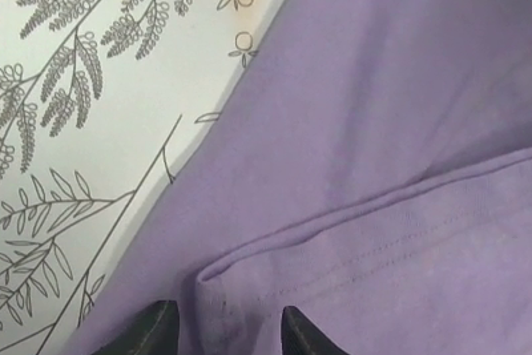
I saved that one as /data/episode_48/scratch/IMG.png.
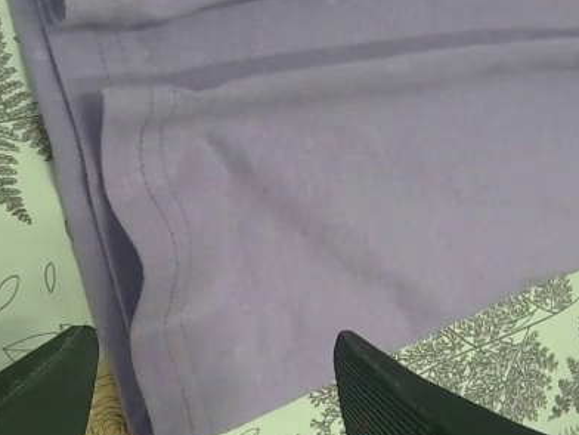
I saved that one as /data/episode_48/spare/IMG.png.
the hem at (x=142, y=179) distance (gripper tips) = 2.1 inches.
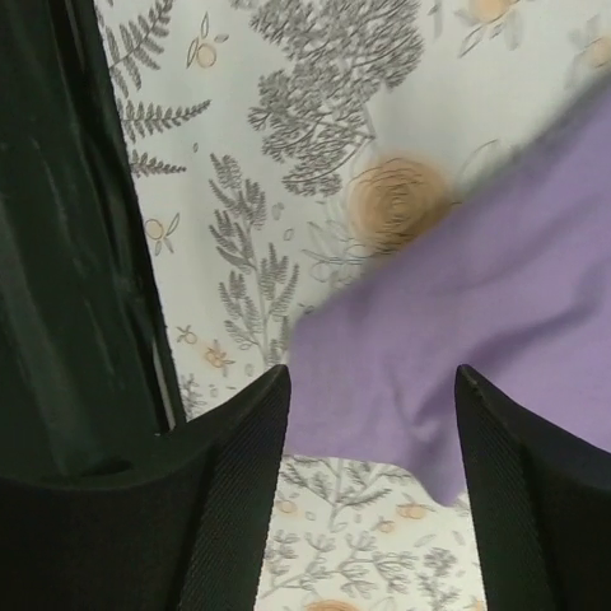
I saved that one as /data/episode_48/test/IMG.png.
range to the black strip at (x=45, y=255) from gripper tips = 6.6 inches.
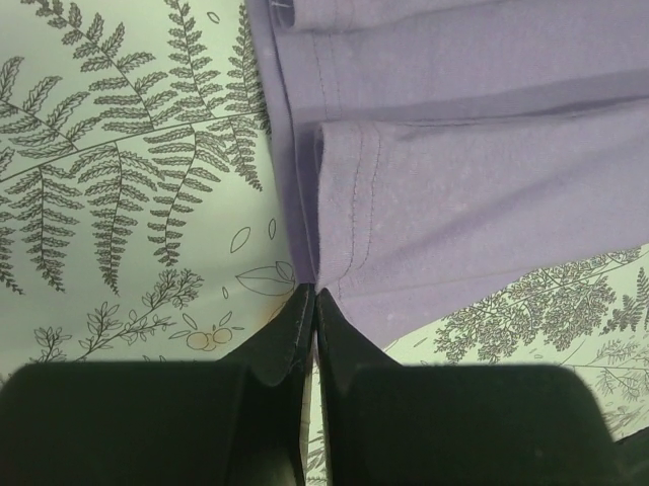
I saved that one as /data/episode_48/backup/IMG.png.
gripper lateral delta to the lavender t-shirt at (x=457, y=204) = Right 2.4 inches.
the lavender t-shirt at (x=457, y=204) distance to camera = 6.8 inches.
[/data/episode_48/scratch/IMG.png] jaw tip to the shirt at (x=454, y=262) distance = 3.6 inches.
